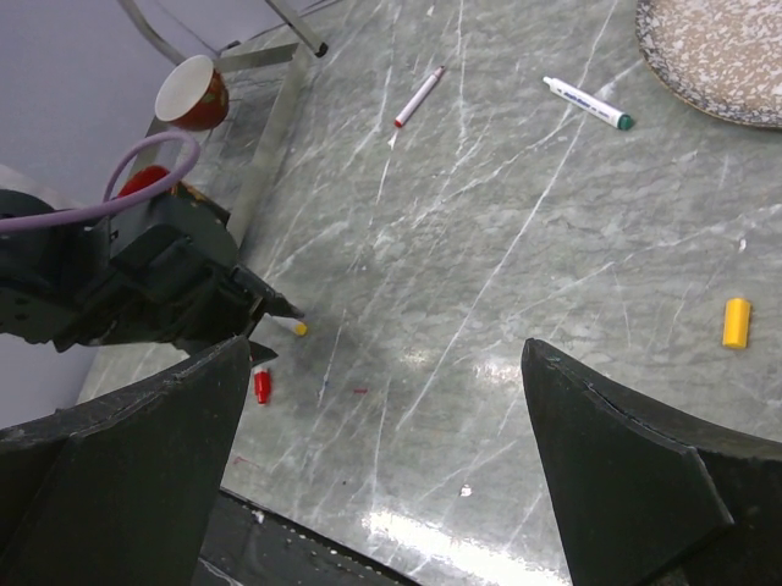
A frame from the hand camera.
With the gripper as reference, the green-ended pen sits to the right.
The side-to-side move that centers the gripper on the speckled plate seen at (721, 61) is twenty-five centimetres right.
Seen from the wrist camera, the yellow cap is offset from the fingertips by twenty-two centimetres right.
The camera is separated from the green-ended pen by forty-two centimetres.
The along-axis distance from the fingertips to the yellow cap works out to ten centimetres.
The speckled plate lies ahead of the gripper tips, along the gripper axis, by twenty-nine centimetres.
